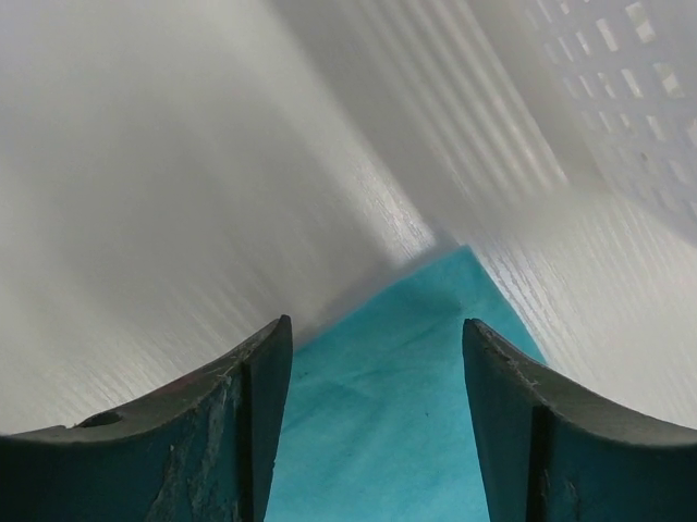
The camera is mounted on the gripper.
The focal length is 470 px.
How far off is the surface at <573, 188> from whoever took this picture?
Approx. 0.154 m.
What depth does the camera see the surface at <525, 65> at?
Approx. 0.146 m.
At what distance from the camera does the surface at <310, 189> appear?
Approx. 0.148 m.
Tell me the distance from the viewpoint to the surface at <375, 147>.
Approx. 0.147 m.
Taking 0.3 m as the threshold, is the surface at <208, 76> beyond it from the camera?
No.
